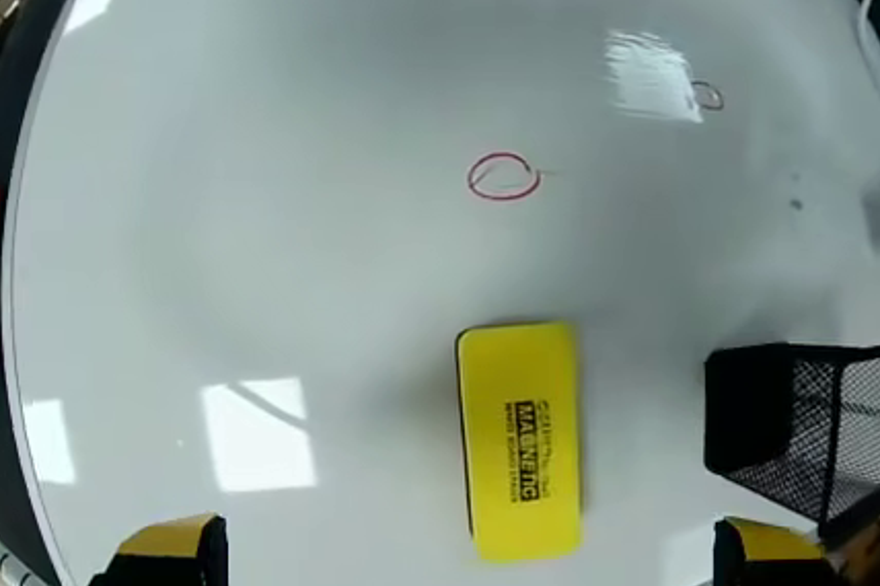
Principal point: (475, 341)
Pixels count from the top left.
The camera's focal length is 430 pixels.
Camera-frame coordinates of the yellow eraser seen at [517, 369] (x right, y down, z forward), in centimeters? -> (1.9, 1.3, 17.9)
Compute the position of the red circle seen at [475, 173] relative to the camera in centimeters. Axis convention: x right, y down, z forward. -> (0.2, -8.1, 20.3)
